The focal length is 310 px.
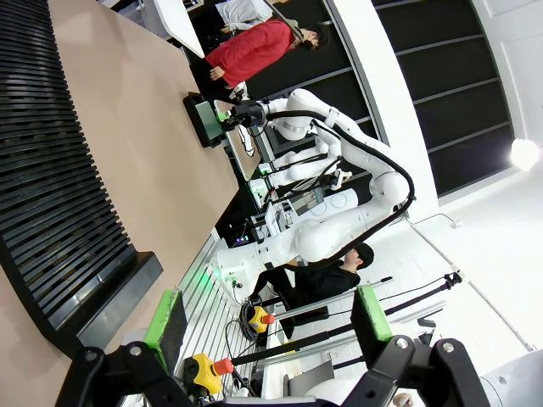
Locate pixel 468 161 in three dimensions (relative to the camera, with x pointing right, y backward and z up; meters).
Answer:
(3.675, -4.869, 0.868)

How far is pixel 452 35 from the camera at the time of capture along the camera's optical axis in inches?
162.12

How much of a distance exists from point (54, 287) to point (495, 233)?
4.799 m

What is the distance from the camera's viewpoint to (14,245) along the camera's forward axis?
7.43 inches

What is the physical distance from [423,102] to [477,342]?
12.790ft

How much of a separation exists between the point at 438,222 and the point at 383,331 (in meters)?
5.303

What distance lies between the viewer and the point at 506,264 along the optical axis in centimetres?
295.4

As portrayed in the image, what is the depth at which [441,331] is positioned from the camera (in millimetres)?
2719

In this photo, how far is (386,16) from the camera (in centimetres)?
413.6

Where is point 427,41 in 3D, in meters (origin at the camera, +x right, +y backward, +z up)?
(2.646, -4.219, 2.822)

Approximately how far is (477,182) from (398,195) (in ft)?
17.657

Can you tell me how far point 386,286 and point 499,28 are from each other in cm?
482.9

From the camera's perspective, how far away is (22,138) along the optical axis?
0.733 feet

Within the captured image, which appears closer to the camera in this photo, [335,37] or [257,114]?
[257,114]

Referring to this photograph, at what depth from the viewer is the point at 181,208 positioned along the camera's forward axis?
611 mm

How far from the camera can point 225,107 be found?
2.228 metres

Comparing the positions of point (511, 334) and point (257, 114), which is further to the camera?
point (511, 334)

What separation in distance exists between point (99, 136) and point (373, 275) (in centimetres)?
438.5

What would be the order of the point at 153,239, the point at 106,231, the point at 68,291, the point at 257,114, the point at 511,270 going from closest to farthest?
the point at 68,291 < the point at 106,231 < the point at 153,239 < the point at 257,114 < the point at 511,270

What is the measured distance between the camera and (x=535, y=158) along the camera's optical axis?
2276mm

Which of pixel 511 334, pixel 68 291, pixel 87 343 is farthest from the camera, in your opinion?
pixel 511 334

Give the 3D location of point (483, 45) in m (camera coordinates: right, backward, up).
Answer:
(3.889, -4.108, 2.989)

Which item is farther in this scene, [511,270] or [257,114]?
[511,270]
